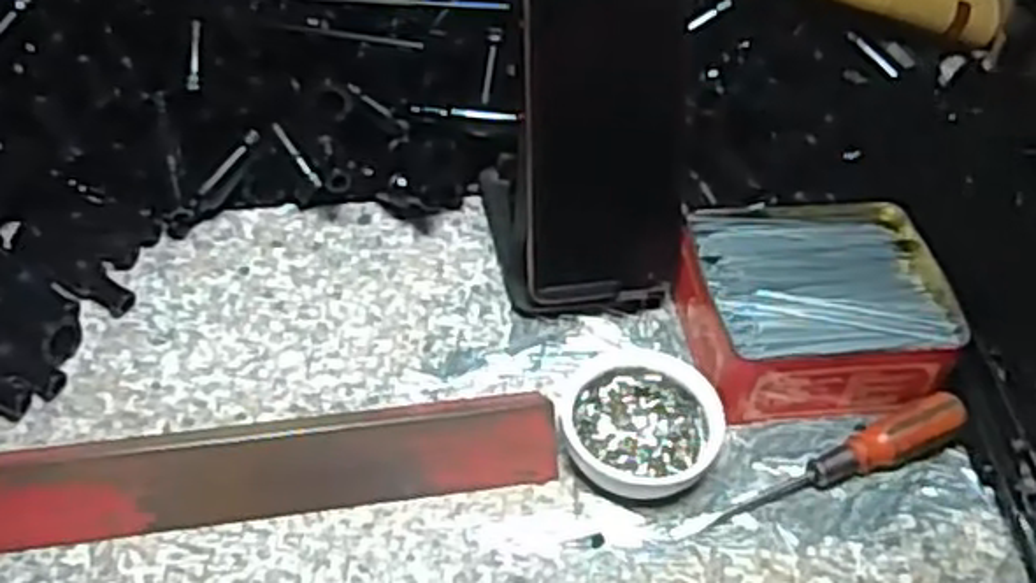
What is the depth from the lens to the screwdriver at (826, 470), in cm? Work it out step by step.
Edge pixels: (684, 537), (965, 407)
Physical size across the view: about 14.0 cm
Apparent size = sqrt((965 - 684)^2 + (537 - 407)^2) = 310 px
Focal length: about 1110 px
Distance from the camera = focal length * physical size / apparent size = 1110 * 14.0 / 310 = 50.1 cm
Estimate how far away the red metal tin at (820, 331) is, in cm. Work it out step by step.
Edge pixels: (675, 312), (963, 312)
Physical size across the view: about 14.4 cm
Apparent size = 963 - 675 = 288 px
Distance from the camera = focal length * physical size / apparent size = 1110 * 14.4 / 288 = 55.5 cm
